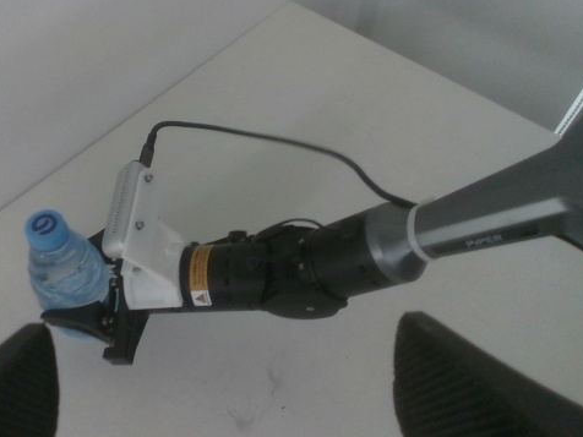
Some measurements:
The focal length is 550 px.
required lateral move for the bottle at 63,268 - Left
